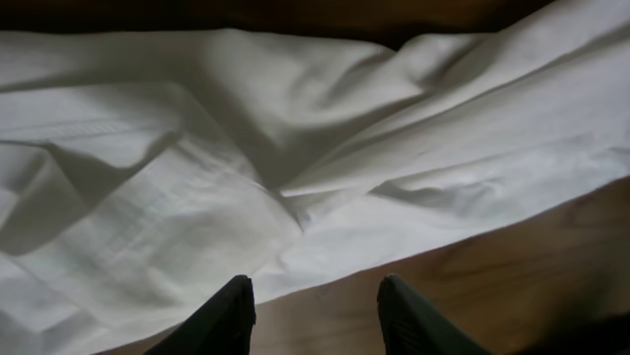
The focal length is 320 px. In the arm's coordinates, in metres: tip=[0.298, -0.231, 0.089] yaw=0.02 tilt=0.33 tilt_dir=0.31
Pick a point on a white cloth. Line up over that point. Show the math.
White cloth: at (287, 159)
Going straight down, the gripper lands at: (264, 183)
Gap right in the picture ~ 0.015 m
Gap up in the picture ~ 0.011 m
Picture right, in the arm's axes = (cos(yaw), sin(yaw)) = (cos(0.02), sin(0.02)) = (1.000, 0.020)
Picture up, in the arm's axes = (-sin(yaw), cos(yaw)) = (-0.020, 1.000)
Move = gap right * picture right + gap up * picture up = 0.015 * (1.000, 0.020) + 0.011 * (-0.020, 1.000) = (0.015, 0.011) m
Target = tip + move = (0.298, -0.231) + (0.015, 0.011) = (0.313, -0.220) m
Length of the move = sqrt(0.015**2 + 0.011**2) = 0.019 m
Lined up already (within 0.02 m)? 0.019 < 0.02, so yes
